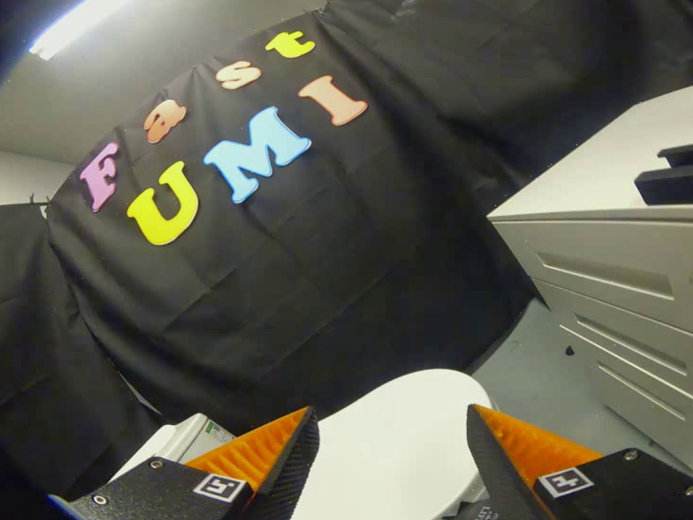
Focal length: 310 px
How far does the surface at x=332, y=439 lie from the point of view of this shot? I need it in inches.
17.7 in.
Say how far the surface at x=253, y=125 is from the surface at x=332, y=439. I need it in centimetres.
117.1 cm.
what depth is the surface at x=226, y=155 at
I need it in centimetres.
105.5 cm.
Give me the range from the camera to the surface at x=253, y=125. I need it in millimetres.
1061 mm.
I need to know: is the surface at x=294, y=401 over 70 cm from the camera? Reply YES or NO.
YES.
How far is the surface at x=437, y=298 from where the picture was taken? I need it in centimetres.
107.8 cm.
